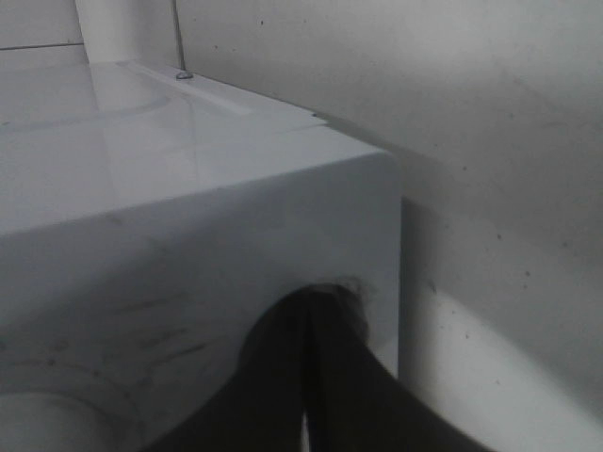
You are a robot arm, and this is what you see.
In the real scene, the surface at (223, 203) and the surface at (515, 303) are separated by 7.3 cm, point to point.
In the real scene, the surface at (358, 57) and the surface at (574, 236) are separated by 8.3 cm, point to point.
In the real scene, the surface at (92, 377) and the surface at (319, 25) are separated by 13.1 cm, point to point.
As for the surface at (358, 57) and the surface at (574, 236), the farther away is the surface at (358, 57).
